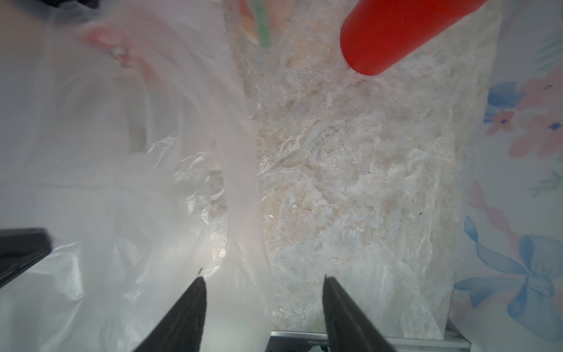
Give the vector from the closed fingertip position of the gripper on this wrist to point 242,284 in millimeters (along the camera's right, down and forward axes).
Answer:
(-45, 117, 232)

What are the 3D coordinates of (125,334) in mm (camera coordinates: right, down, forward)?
(-219, 228, 302)

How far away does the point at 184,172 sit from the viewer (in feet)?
1.002

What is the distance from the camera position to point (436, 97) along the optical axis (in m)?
0.359

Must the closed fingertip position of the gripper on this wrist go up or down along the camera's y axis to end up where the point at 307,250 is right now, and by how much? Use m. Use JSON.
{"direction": "down", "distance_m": 0.070}

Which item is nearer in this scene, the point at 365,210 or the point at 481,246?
the point at 365,210

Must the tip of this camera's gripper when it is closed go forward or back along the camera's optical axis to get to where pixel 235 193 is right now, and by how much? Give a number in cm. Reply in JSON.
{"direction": "forward", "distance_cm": 22.4}

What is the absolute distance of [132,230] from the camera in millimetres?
300

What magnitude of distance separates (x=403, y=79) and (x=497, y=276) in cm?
38.1

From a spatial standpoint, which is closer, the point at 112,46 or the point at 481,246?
the point at 112,46

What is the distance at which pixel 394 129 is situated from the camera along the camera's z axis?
35.1cm

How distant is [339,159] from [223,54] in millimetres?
247

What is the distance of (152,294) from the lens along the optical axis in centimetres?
30.6

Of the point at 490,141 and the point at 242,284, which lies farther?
the point at 490,141

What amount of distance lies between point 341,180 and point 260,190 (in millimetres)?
143

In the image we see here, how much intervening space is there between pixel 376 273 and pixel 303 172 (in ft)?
0.726

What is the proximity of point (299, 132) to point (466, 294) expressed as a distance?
1.543ft

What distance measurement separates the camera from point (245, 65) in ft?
1.032

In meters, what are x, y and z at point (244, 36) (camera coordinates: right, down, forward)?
(-0.038, -0.206, 0.312)

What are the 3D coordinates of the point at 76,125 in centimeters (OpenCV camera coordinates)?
(-27.6, -6.8, 28.4)

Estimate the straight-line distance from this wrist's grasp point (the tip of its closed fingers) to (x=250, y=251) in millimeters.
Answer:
244

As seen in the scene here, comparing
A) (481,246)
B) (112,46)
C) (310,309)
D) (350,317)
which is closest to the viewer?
(350,317)

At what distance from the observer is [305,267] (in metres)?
0.341

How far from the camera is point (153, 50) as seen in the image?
11.62 inches

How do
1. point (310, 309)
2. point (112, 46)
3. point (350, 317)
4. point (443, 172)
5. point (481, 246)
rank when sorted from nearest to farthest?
1. point (350, 317)
2. point (112, 46)
3. point (310, 309)
4. point (443, 172)
5. point (481, 246)

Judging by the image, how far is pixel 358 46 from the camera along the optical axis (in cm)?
29.9

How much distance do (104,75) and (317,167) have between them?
34.7 centimetres
